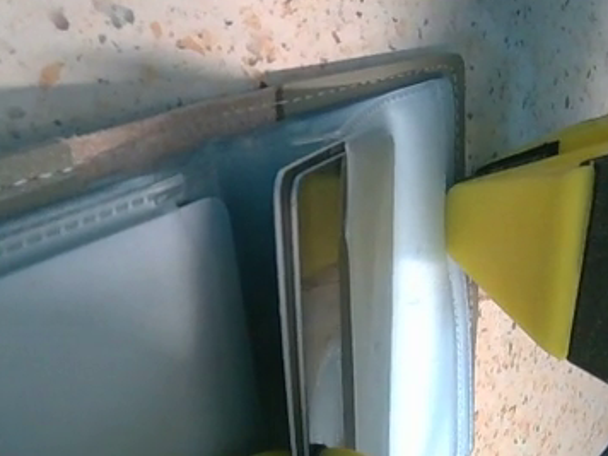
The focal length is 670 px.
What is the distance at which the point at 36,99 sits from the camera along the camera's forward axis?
8.0 cm

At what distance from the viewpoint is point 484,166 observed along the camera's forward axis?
16.5 cm

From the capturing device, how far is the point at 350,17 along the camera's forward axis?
12.2cm

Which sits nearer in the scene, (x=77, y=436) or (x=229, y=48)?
(x=77, y=436)

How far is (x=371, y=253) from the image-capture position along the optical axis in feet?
0.353

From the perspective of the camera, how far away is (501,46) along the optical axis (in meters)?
0.166

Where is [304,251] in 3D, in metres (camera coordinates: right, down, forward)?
(0.000, 0.003, 0.087)

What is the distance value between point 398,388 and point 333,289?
0.161 ft

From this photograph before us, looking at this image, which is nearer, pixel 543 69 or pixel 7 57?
pixel 7 57

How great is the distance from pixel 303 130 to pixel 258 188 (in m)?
0.020

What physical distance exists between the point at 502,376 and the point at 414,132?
95 millimetres

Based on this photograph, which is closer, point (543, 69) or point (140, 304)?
point (140, 304)

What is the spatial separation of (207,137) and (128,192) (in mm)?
24

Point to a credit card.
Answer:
(313, 333)

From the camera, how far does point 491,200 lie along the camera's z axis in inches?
5.13

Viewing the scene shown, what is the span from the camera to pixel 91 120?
0.282 feet

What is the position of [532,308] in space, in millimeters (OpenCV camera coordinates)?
(42, 15, 124)

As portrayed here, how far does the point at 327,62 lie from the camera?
119 millimetres
